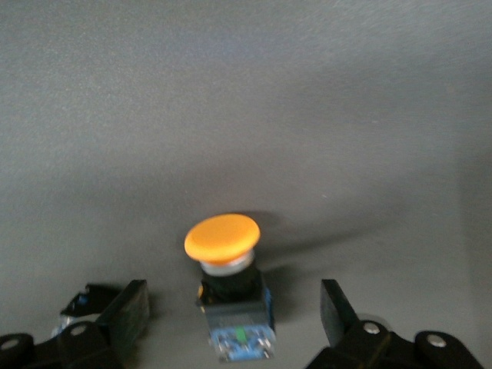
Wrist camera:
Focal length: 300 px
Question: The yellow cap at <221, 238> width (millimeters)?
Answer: 39 millimeters.

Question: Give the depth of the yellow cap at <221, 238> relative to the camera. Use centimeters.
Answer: 15.1 centimeters.

